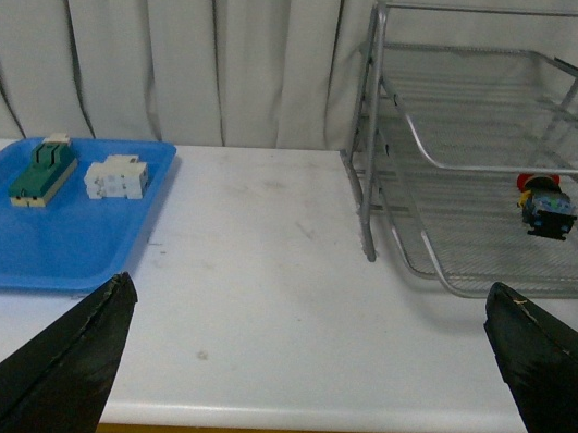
the white blocky component at (120, 175) - width	0.08 meters.
